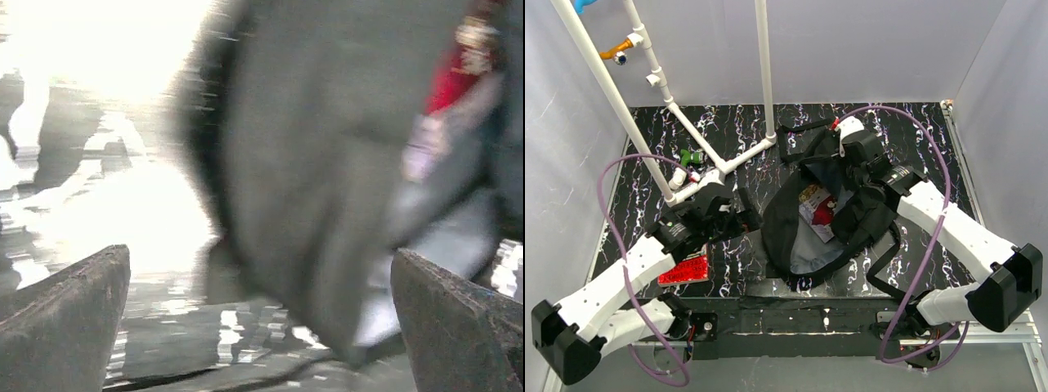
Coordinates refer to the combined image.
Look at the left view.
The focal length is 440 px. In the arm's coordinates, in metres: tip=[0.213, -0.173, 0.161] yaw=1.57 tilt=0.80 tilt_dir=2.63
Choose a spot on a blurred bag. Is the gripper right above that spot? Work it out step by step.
Blurred bag: pixel (329, 140)
Spot straight below the gripper: (157, 192)
Offset right in the picture ≈ 0.084 m
Offset up in the picture ≈ 0.033 m
Picture right, in the arm's axes = (cos(yaw), sin(yaw)) = (cos(1.57), sin(1.57)) = (0.001, 1.000)
Picture up, in the arm's axes = (-sin(yaw), cos(yaw)) = (-1.000, 0.001)
Move = offset right × picture right + offset up × picture up = 0.084 × (0.001, 1.000) + 0.033 × (-1.000, 0.001) = (-0.033, 0.084) m
New position = tip + move = (0.213, -0.173) + (-0.033, 0.084) = (0.180, -0.089) m
Length of the move = √((-0.033)² + 0.084²) = 0.090 m
Lined up (within 0.02 m)? 0.090 ≥ 0.02, so no
